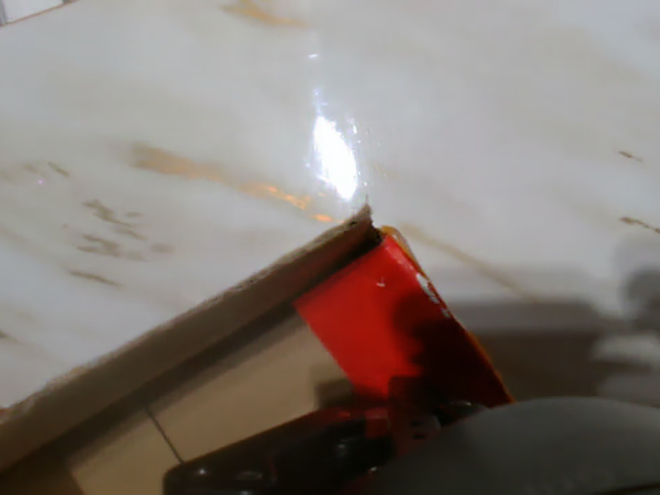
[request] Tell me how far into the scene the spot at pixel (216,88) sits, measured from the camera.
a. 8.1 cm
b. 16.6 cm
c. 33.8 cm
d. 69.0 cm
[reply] c.
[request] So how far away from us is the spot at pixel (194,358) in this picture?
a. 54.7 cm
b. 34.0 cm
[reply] b.
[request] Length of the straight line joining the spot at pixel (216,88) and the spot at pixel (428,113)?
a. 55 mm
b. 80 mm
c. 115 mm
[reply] c.
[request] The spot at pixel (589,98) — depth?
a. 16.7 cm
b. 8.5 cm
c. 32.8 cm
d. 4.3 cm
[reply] c.
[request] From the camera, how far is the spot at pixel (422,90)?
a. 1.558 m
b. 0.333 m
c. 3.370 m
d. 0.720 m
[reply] b.
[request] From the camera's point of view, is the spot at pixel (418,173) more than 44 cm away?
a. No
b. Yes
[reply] a.
